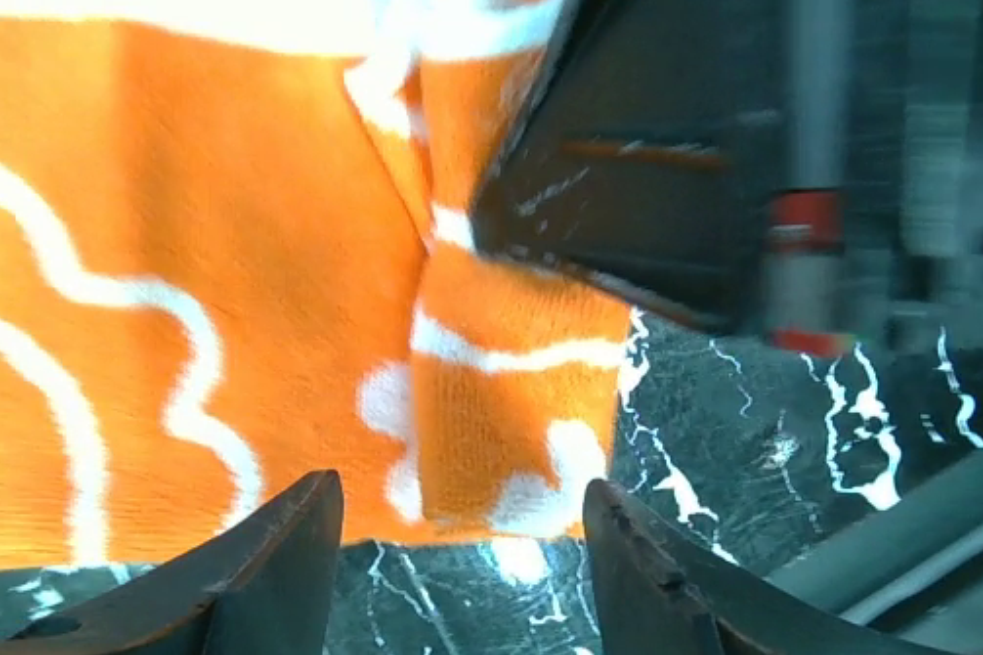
Q1. Going 4 centimeters along the direction the fingers point: short of the cloth @ <163, 270> still? Reply YES or NO.
A1. YES

Q2. Estimate the left/right move needed to align the gripper with the cloth @ <163, 270>. (in centimeters) Reply in plain English.
A2. 6.8 centimeters left or so.

